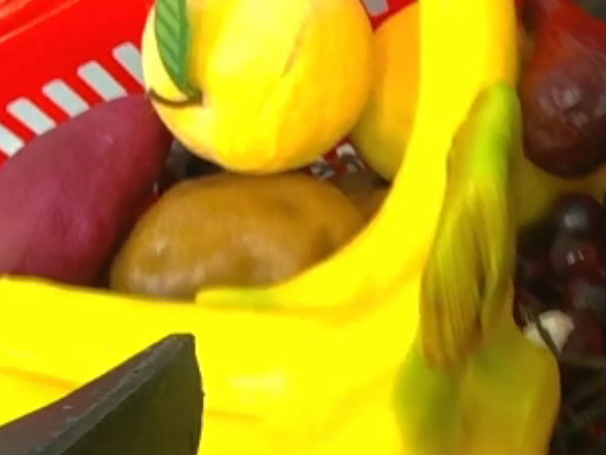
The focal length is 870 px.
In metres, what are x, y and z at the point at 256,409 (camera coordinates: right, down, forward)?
(-0.011, 0.048, 0.230)

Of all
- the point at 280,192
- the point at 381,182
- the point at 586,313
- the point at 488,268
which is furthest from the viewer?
the point at 381,182

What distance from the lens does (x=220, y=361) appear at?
23.9 cm

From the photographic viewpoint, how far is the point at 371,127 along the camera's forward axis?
0.306 m

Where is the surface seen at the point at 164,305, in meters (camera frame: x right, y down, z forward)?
(-0.039, 0.023, 0.264)

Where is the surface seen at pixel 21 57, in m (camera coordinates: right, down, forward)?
(-0.101, -0.062, 0.340)

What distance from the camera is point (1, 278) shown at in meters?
0.282

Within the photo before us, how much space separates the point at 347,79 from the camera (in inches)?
11.32

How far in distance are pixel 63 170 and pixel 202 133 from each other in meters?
0.045

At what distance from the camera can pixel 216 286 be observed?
0.284 metres

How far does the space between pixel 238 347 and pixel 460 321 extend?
63 millimetres

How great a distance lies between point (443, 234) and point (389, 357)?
34 millimetres

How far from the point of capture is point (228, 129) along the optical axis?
0.947 feet

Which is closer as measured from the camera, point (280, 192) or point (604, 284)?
point (604, 284)

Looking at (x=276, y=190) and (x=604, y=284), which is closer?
(x=604, y=284)

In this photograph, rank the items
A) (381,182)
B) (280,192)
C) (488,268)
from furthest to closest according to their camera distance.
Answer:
1. (381,182)
2. (280,192)
3. (488,268)

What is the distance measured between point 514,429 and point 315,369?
0.054 m

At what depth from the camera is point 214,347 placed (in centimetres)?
24.3

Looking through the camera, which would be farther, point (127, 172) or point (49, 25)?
point (49, 25)

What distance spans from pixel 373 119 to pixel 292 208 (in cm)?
4.2

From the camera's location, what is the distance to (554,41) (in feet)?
0.843

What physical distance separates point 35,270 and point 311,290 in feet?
0.289

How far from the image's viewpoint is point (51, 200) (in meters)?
0.291
